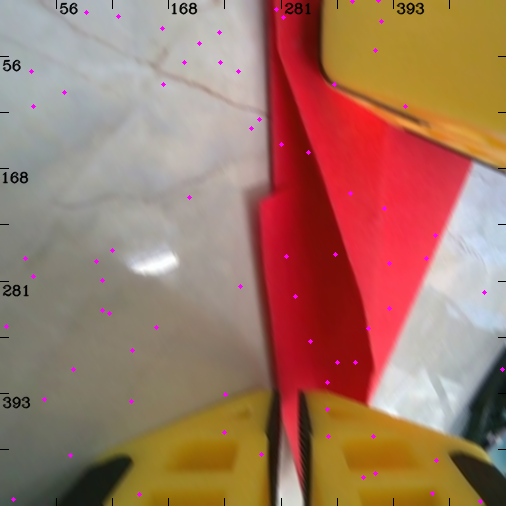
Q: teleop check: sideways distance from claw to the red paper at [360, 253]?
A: 1.7 cm right
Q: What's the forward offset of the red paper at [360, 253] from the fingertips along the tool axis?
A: 2.1 cm
